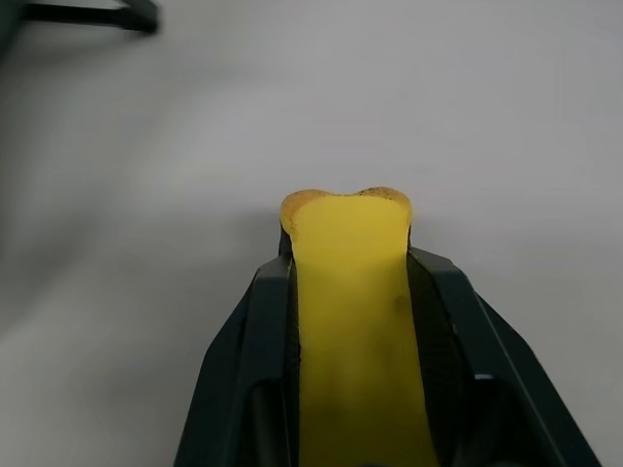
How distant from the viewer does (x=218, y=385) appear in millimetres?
62

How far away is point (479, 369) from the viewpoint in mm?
61

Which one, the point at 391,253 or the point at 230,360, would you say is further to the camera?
the point at 391,253

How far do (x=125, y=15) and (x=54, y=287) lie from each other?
12.2 centimetres

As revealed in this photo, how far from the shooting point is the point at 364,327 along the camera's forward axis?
0.277ft

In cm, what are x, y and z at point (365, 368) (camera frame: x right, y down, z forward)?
(1.1, 2.7, 8.1)

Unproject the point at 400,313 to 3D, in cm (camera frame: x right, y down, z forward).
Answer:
(1.9, 1.7, 8.7)

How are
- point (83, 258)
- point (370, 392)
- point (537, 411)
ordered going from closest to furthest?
point (537, 411)
point (370, 392)
point (83, 258)

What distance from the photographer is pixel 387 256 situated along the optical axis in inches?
3.65

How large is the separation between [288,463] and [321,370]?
0.061 ft

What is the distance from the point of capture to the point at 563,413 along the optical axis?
2.33 inches

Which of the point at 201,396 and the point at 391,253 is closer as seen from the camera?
the point at 201,396

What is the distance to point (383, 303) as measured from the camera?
8.7 cm

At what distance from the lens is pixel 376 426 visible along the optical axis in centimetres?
7.7

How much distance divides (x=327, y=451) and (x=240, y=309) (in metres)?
0.031

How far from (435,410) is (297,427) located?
0.081 feet

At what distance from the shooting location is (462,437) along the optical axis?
0.064m
